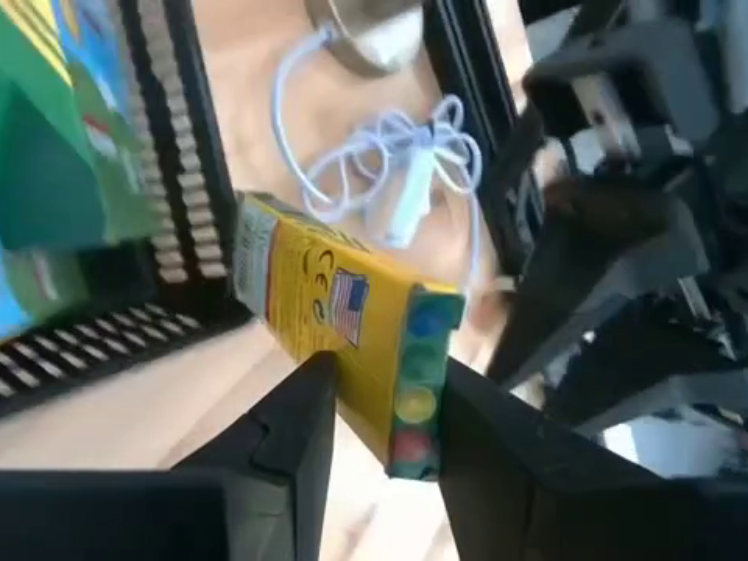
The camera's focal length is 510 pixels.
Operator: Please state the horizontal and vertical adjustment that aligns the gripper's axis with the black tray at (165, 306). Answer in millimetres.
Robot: 78 millimetres left / 20 millimetres down.
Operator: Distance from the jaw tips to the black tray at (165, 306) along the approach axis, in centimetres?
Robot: 8 centimetres.
